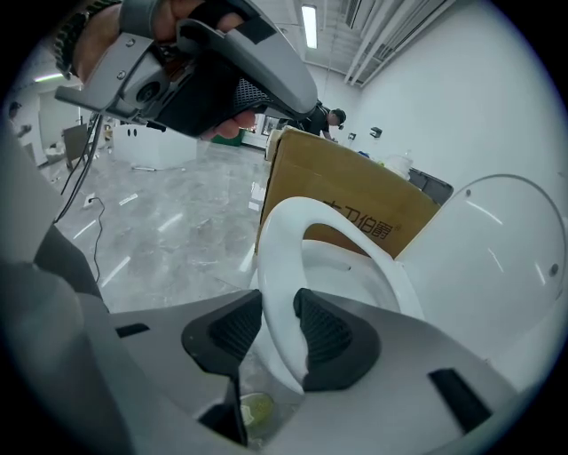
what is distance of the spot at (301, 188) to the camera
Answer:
20 in.
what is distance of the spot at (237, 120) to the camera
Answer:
4 in.
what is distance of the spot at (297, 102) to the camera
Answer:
3 in.
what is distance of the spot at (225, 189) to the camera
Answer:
49 in.
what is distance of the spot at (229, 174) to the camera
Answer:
62 in.
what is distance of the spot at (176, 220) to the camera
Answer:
30 in.
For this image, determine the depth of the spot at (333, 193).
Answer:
19 in.
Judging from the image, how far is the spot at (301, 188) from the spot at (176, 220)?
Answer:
33 in.
